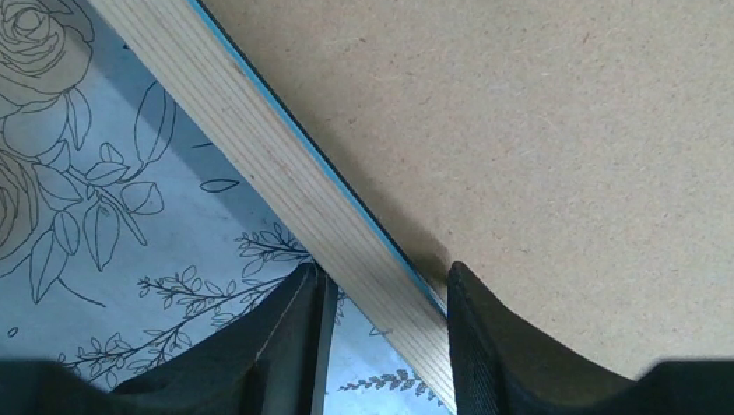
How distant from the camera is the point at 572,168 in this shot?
146mm

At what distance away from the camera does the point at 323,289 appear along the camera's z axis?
135mm

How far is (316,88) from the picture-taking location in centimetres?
13.2

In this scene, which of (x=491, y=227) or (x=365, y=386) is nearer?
(x=491, y=227)

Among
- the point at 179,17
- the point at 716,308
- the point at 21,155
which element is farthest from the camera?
the point at 716,308

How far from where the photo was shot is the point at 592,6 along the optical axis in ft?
0.435

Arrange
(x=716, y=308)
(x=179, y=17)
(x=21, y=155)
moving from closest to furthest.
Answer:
(x=179, y=17) → (x=21, y=155) → (x=716, y=308)

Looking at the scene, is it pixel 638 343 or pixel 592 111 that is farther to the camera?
pixel 638 343

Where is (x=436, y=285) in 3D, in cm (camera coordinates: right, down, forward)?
(1.8, 2.0, 15.3)

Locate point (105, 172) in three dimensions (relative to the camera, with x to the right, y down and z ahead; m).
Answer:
(-0.060, -0.008, 0.141)

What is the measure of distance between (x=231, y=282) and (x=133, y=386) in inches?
3.10

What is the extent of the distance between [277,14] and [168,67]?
0.026m

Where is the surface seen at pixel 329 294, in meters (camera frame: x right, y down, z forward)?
(-0.009, 0.020, 0.144)

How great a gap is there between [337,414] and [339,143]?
0.271ft

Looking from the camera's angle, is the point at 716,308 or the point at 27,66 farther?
the point at 716,308

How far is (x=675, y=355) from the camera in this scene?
171mm

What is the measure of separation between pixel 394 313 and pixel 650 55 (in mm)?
87

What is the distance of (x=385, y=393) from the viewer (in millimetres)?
174

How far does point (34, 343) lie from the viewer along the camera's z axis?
0.153 meters

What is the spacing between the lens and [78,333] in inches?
6.06

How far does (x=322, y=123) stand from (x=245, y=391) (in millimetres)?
76

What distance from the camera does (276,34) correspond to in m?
0.127
